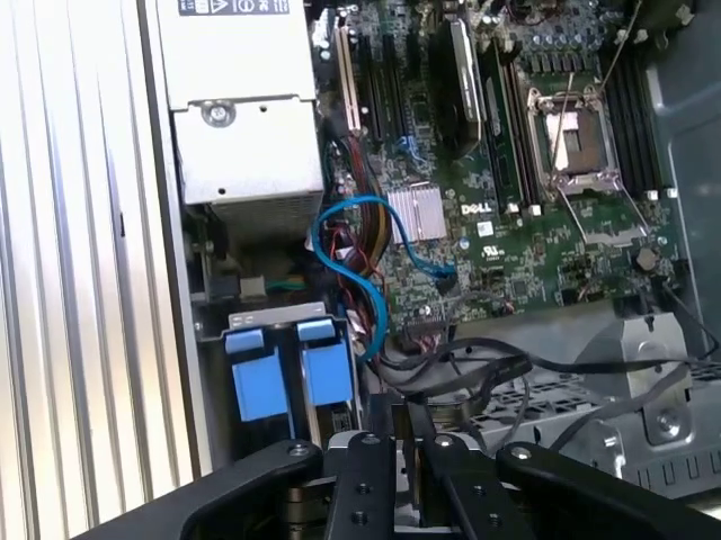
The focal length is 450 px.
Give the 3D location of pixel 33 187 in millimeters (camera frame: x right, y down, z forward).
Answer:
(-247, -67, 334)

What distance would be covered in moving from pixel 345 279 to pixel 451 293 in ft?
0.385

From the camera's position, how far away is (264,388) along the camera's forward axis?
0.661 feet

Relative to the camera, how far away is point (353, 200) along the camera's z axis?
0.803 feet

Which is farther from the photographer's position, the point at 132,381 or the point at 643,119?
the point at 643,119

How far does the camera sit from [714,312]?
38.4 centimetres

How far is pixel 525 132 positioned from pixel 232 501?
1.235 ft

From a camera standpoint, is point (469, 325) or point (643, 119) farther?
point (643, 119)

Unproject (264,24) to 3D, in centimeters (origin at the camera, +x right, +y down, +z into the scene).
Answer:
(-4.4, -11.7, 20.5)

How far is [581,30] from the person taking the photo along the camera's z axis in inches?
15.79

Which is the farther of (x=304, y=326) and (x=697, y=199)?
(x=697, y=199)

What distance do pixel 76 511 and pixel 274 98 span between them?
1.061ft

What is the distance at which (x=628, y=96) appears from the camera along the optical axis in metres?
0.401

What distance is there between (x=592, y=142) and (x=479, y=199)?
12.2 centimetres

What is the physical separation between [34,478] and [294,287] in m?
0.238

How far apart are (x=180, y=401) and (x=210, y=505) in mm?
277

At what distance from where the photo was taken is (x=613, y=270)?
15.40 inches

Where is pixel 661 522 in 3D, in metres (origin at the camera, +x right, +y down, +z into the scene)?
(0.055, 0.045, 0.080)

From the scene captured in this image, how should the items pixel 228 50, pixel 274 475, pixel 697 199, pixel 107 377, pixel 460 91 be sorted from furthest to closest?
pixel 697 199 > pixel 107 377 > pixel 460 91 > pixel 228 50 > pixel 274 475

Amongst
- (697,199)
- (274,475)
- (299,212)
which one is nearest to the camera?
(274,475)

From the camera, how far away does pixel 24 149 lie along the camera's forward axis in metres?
0.336

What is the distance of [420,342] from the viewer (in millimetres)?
349

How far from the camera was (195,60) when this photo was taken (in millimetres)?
197
